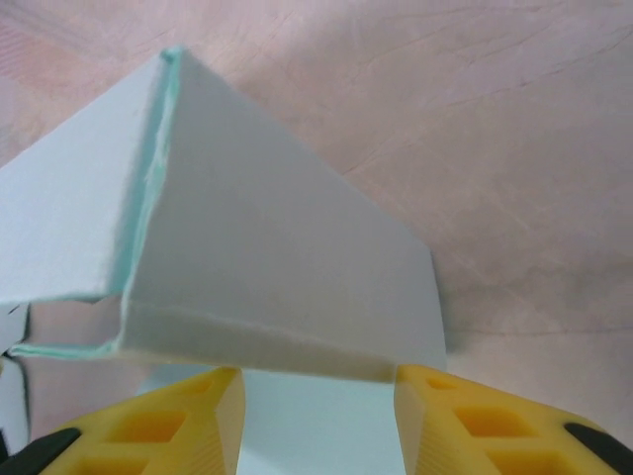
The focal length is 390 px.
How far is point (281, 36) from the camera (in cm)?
18.6
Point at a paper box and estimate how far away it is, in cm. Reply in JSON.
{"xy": [168, 203], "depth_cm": 5.4}
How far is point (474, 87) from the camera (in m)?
0.128
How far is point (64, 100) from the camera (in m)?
0.344
